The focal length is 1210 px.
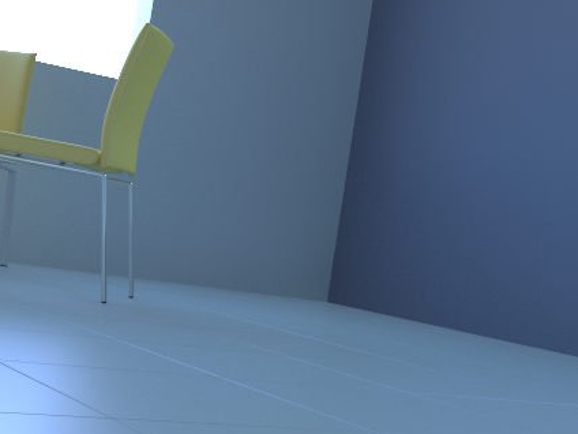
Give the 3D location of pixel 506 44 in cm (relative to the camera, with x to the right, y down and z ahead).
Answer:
(77, -61, 426)

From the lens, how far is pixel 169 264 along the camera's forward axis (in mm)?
4572

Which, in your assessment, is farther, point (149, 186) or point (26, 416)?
point (149, 186)

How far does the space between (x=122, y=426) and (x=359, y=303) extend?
3.55 meters

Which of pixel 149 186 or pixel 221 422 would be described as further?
pixel 149 186

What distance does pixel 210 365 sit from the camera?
1.96 metres

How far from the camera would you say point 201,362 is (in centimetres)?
198

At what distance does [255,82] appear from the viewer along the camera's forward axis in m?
4.72

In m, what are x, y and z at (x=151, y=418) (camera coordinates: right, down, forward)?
(-0.15, 0.22, 1.34)

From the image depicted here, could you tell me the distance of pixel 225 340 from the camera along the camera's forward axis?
245 centimetres

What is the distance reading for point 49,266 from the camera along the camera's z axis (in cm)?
432

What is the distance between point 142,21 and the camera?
178 inches

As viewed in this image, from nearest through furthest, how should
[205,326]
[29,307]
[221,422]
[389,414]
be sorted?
[221,422], [389,414], [29,307], [205,326]

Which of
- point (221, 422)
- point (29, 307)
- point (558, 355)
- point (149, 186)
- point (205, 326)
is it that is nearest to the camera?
point (221, 422)

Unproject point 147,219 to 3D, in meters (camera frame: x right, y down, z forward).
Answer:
(-0.53, 0.01, 4.51)

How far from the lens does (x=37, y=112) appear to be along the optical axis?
4.26 m

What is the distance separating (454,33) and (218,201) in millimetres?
1100

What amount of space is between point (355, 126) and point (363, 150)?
13 centimetres

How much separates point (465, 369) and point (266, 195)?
7.28ft

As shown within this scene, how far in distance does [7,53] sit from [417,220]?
1621 mm

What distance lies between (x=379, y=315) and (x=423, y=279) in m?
0.21

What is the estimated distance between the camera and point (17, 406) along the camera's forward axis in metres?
1.29
